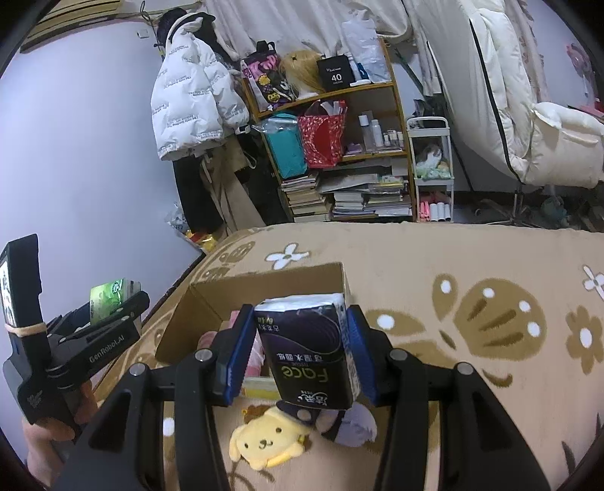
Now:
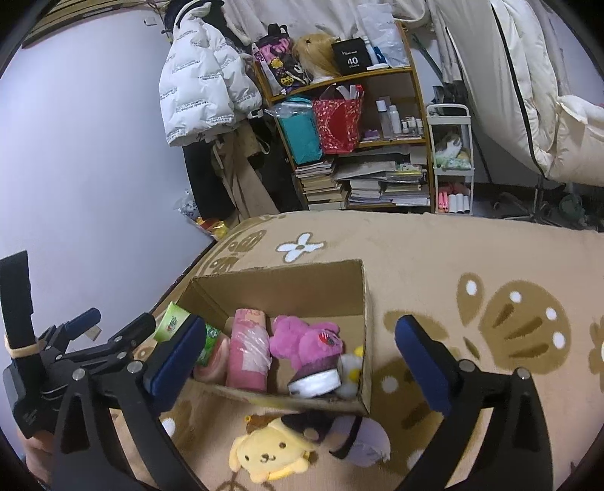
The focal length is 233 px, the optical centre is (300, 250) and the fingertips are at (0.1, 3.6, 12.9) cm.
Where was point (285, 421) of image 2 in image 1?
[280, 407]
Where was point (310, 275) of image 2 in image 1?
[296, 278]
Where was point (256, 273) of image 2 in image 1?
[249, 277]
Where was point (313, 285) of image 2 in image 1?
[299, 286]
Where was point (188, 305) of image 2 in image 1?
[185, 310]
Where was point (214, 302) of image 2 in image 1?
[210, 306]
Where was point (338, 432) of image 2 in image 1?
[328, 414]
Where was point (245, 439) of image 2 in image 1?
[244, 428]
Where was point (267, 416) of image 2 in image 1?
[263, 405]
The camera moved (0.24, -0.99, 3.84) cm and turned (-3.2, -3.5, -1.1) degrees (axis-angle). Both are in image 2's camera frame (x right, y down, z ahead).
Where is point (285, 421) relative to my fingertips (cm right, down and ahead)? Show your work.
Match in image 1: (280, 407)
Lens distortion: too large to triangulate
Estimated depth ≈ 17.8 cm
Right of the camera ≈ -1.5 cm
Down from the camera ≈ 16.3 cm
From the fingertips = (right, down, depth) - fingertips = (-1.5, 16.3, 17.8) - (0.1, 3.6, 12.9) = (-1.6, 12.7, 4.9) cm
Between the fingers? no
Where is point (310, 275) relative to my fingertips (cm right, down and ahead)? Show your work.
Match in image 1: (296, 278)
Lens distortion: too large to triangulate
Estimated depth ≈ 26.5 cm
Right of the camera = (x - centre x) × depth / focal length = (310 - 300) × 26.5 / 233 = 1.1 cm
Down from the camera = (y - centre y) × depth / focal length = (275 - 250) × 26.5 / 233 = 2.8 cm
From the fingertips = (right, down, depth) - fingertips = (1.1, 2.8, 26.5) - (0.1, 3.6, 12.9) = (1.0, -0.8, 13.6) cm
Between the fingers? no
